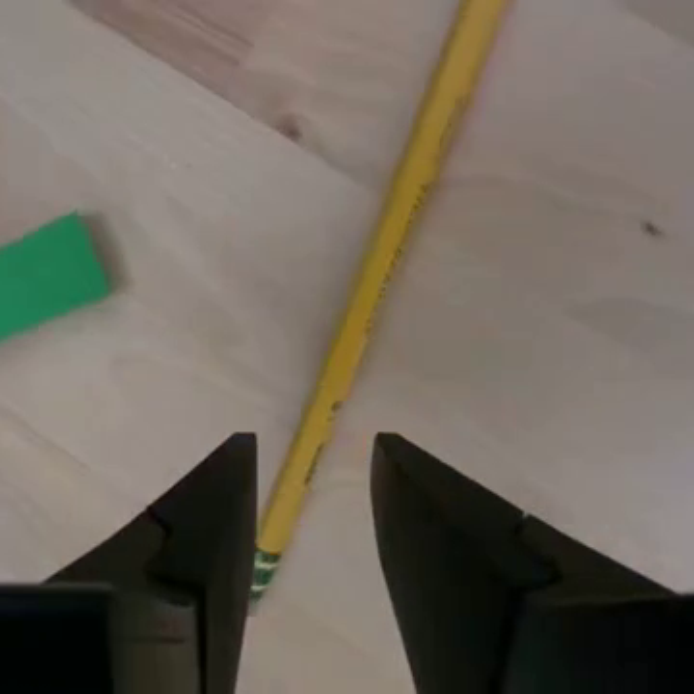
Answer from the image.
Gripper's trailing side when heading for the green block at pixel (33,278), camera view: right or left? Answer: right
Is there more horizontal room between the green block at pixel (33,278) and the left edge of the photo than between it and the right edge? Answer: no
